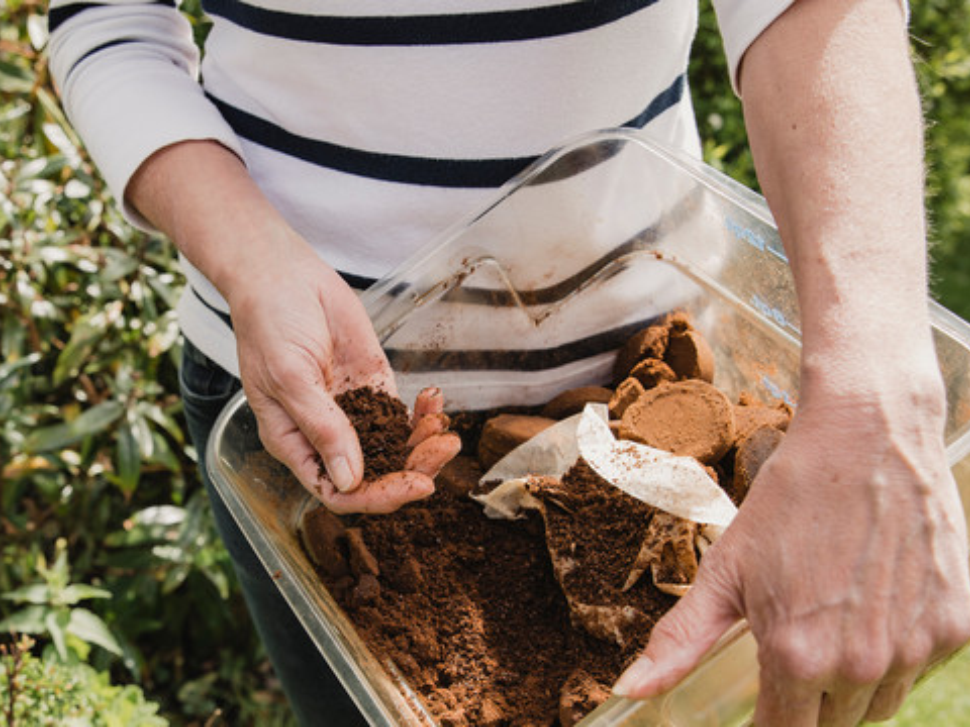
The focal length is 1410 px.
- How far off is the used paper coffee filter at column 609, row 465 from whoever took this picture?
- 664 millimeters.
- When you look at this picture and think about how far things are from the camera, which would you say is nearer, pixel column 617, row 578 or pixel column 591, row 229?
- Pixel column 617, row 578.
- What's the distance to pixel column 322, row 326 from the camera position?
- 717 millimeters.
- 1000 millimeters: is pixel column 609, row 598 farther than that from the camera?
- No.
